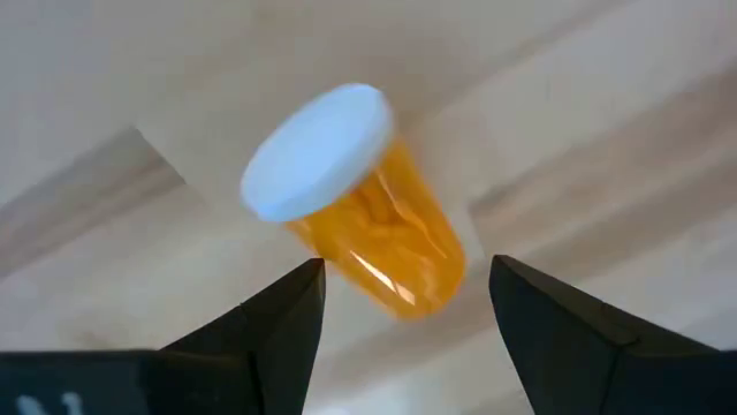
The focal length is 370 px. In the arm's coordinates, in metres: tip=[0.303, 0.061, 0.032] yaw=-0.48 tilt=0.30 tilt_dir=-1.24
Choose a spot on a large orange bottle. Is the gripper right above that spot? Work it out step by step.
Large orange bottle: at (363, 202)
Spot straight below the gripper: (404, 259)
Error right in the picture ≈ -0.011 m
Error up in the picture ≈ 0.017 m
Picture right, in the arm's axes = (cos(yaw), sin(yaw)) = (cos(-0.48), sin(-0.48)) = (0.887, -0.462)
Picture up, in the arm's axes = (-sin(yaw), cos(yaw)) = (0.462, 0.887)
Move = error right × picture right + error up × picture up = -0.011 × (0.887, -0.462) + 0.017 × (0.462, 0.887) = (-0.002, 0.020) m
Goal = tip + move = (0.303, 0.061) + (-0.002, 0.020) = (0.301, 0.081) m
Length of the move = √((-0.002)² + 0.020²) = 0.02010 m
Lined up (within 0.02 m)? 0.02010 ≥ 0.02, so no
